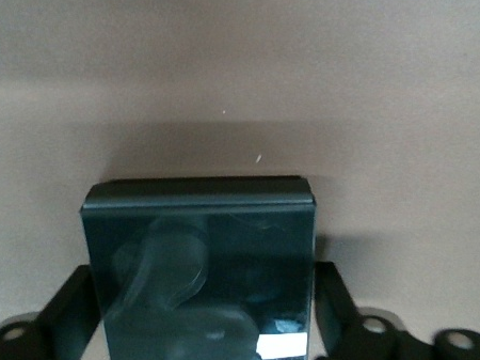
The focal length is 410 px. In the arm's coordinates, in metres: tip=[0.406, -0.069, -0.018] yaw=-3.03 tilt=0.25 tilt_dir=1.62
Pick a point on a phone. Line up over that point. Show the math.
Phone: at (200, 279)
Where the gripper would land: (206, 275)
Error right in the picture ≈ 0.000 m
Error up in the picture ≈ 0.021 m
Picture right, in the arm's axes = (cos(yaw), sin(yaw)) = (cos(-3.03), sin(-3.03)) = (-0.994, -0.111)
Picture up, in the arm's axes = (-sin(yaw), cos(yaw)) = (0.111, -0.994)
Move = error right · picture right + error up · picture up = 0.000 · (-0.994, -0.111) + 0.021 · (0.111, -0.994) = (0.002, -0.021) m
Goal = tip + move = (0.406, -0.069) + (0.002, -0.021) = (0.408, -0.090) m
Length of the move = √(0.002² + (-0.021)²) = 0.021 m
Already lined up (within 0.02 m)? 0.021 ≥ 0.02, so no
